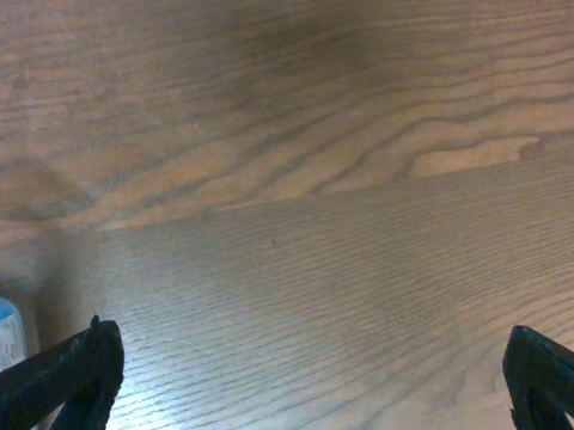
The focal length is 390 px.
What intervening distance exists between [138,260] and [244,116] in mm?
121

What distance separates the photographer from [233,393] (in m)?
0.269

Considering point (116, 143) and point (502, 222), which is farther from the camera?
point (502, 222)

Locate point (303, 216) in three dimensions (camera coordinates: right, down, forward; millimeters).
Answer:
(12, 1, 279)

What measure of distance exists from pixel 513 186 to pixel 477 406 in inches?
7.04

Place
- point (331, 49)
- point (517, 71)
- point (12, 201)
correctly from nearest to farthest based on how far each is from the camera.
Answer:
point (12, 201)
point (331, 49)
point (517, 71)

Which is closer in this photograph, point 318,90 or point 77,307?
point 77,307

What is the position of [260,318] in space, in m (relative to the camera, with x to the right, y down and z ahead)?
(-0.018, 0.072, 0.273)

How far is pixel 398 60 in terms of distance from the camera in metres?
0.292

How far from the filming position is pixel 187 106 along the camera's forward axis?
0.268 m

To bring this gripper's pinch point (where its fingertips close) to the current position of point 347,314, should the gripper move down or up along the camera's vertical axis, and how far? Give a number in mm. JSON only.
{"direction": "down", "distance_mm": 39}

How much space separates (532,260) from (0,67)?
0.407 meters

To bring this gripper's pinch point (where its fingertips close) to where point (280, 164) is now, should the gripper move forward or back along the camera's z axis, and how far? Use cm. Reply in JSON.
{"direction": "forward", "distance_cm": 18.2}

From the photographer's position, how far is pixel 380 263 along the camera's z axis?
28.7 cm

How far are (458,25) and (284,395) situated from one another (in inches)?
12.36

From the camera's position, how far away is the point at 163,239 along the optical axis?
0.264m

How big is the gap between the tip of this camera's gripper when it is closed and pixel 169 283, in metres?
0.190

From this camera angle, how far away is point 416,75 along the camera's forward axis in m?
0.294

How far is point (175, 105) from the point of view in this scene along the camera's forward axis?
26.7 cm

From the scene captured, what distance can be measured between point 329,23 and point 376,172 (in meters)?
0.116

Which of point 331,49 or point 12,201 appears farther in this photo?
point 331,49

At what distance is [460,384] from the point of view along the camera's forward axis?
0.967ft

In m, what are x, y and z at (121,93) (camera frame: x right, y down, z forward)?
(-0.109, -0.080, 0.262)

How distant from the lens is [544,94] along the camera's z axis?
311mm

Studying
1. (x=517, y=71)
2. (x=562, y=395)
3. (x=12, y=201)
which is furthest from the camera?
(x=517, y=71)

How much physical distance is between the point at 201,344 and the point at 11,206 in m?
0.148

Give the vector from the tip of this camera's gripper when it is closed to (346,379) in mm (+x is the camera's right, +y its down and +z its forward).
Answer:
(38, 86, 187)
